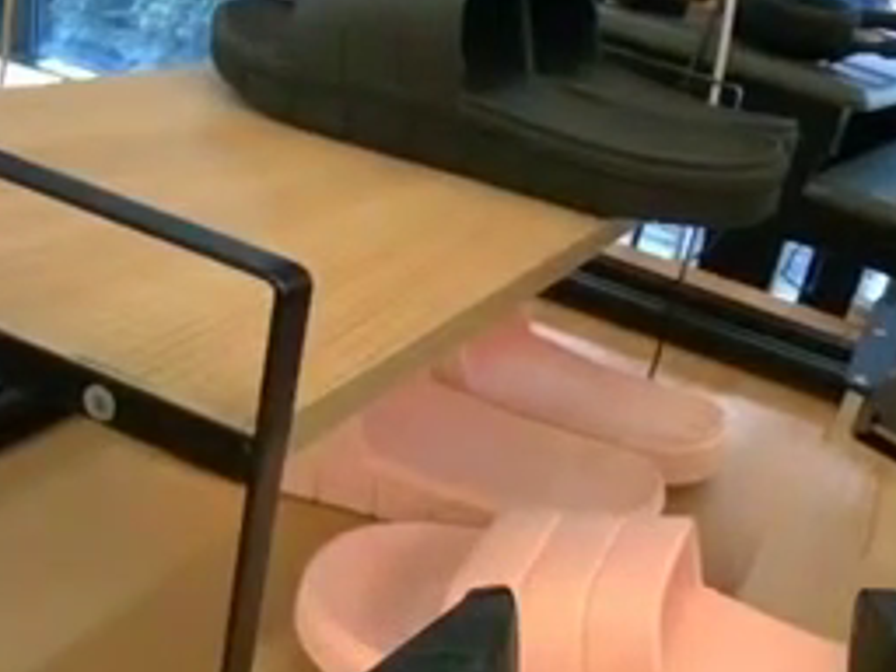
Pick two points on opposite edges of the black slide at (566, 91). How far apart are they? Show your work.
Real span ≈ 21.7 cm
Opposite edges: (256, 0), (790, 157)
Apparent span = √((790 - 256)² + (157 - 0)²) = 557 px
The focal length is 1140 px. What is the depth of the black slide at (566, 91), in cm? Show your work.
Depth = focal length · real span / apparent span = 1140 · 21.7 / 557 = 44.4 cm
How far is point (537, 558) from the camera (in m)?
0.383
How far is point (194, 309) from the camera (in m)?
0.259
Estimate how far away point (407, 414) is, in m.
0.511
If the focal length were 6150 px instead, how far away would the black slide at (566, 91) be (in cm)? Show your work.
Depth = focal length · real span / apparent span = 6150 · 21.7 / 557 = 239.6 cm
